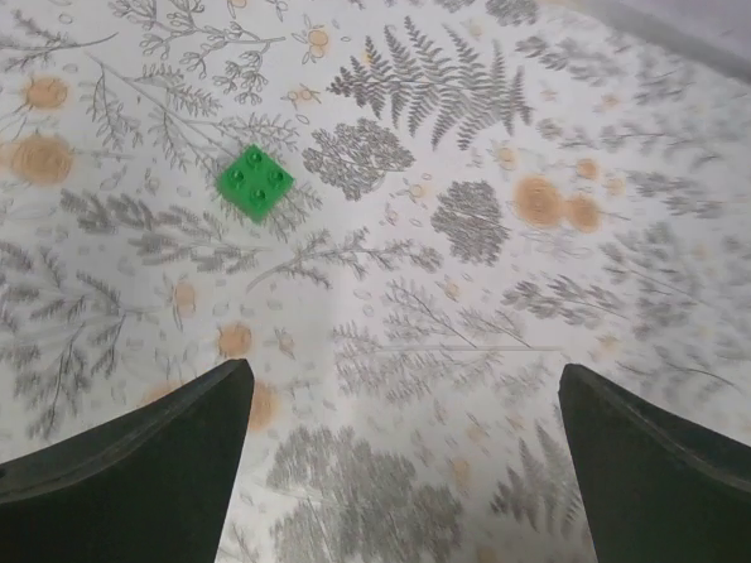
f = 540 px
What gripper opening do I need for the tiny green cube @ 255,182 (centimetres)? Answer in a sentence. A grasp on the tiny green cube @ 255,182 requires a jaw opening of about 3.2 centimeters.
camera to the sheet @ 549,211 distance pls
I need it in centimetres. Answer in a sentence. The sheet @ 549,211 is at a depth of 41.1 centimeters.
Estimate depth: the tiny green cube @ 255,182. I need it in centimetres. Answer in a sentence. The range from the camera to the tiny green cube @ 255,182 is 31.7 centimeters.
